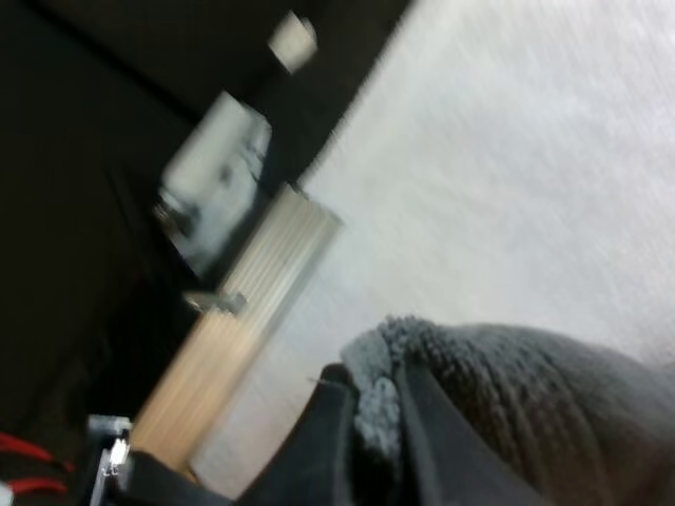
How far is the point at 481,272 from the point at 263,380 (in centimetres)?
21.2

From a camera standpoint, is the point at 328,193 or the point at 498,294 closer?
the point at 498,294

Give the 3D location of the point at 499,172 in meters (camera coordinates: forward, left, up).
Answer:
(0.480, -0.115, 0.068)

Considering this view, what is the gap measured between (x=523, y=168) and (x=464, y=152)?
0.055 m

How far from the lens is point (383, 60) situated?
60.0 centimetres

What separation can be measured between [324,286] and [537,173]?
0.196 meters

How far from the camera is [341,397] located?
9.8cm

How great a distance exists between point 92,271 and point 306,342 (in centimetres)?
56.4

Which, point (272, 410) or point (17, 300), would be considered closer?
point (272, 410)

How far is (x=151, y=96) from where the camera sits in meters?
0.954

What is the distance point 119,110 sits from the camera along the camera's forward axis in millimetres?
931

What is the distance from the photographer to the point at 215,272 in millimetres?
653

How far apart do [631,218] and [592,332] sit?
7.7 cm

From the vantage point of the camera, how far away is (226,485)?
531 mm

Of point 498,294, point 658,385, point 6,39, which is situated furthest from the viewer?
point 6,39

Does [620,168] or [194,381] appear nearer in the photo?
[620,168]

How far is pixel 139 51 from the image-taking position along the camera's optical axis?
2.994ft

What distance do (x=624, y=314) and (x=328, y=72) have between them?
42.2cm

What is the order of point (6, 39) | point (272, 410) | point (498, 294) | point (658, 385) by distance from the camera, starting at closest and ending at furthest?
1. point (658, 385)
2. point (498, 294)
3. point (272, 410)
4. point (6, 39)

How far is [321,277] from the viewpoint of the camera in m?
0.551

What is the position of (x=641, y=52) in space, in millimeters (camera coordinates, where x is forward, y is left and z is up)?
(443, -203, 145)

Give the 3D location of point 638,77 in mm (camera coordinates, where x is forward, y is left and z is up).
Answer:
(439, -199, 126)

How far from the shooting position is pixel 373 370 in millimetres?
109
